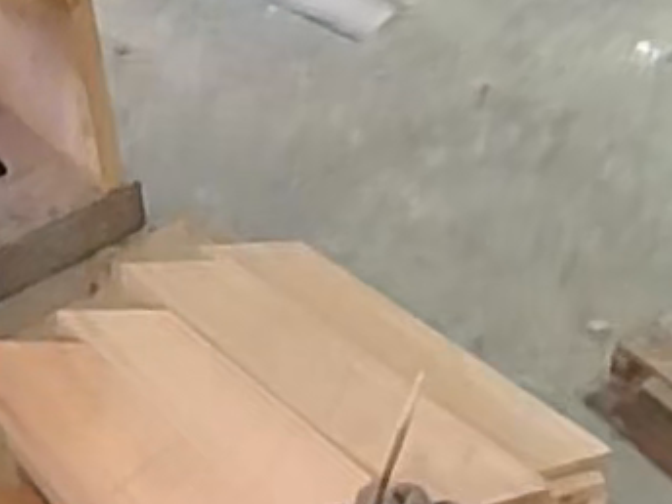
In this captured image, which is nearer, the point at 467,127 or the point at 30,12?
the point at 30,12

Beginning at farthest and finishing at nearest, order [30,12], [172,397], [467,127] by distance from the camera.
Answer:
1. [467,127]
2. [30,12]
3. [172,397]

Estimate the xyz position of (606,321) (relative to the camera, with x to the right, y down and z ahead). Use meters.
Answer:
(0.384, 0.099, 1.854)

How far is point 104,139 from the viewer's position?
98.5cm

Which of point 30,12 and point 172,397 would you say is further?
point 30,12

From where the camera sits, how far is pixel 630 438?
177.9 centimetres

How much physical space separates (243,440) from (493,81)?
1.603 metres

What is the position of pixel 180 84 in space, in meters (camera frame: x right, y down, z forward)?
(-0.279, -0.298, 2.336)

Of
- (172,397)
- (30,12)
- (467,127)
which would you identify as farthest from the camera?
(467,127)

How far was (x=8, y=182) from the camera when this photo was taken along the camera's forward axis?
3.390 ft

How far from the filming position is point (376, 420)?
72.3cm

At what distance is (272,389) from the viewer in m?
0.747

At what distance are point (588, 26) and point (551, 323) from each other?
0.715 meters

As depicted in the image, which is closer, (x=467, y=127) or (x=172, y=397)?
(x=172, y=397)

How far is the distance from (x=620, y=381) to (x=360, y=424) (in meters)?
1.103

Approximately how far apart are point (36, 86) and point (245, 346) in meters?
0.332

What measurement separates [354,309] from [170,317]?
11.2 cm

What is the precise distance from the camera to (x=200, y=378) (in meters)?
0.754

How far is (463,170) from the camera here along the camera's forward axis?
2090 mm

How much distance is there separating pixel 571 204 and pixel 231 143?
571 mm

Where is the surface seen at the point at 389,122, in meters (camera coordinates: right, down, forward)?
(0.089, -0.217, 2.193)

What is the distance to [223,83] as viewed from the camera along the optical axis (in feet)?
7.634

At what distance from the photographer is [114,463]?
717 millimetres
